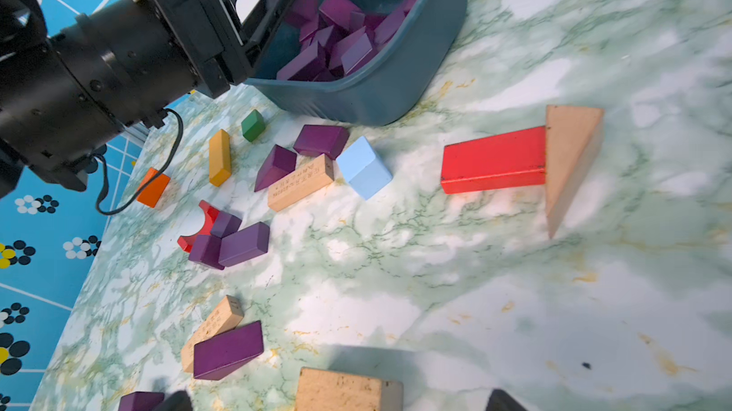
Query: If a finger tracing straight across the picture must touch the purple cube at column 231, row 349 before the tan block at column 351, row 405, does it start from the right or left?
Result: left
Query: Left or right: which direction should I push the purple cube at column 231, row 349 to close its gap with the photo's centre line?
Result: right
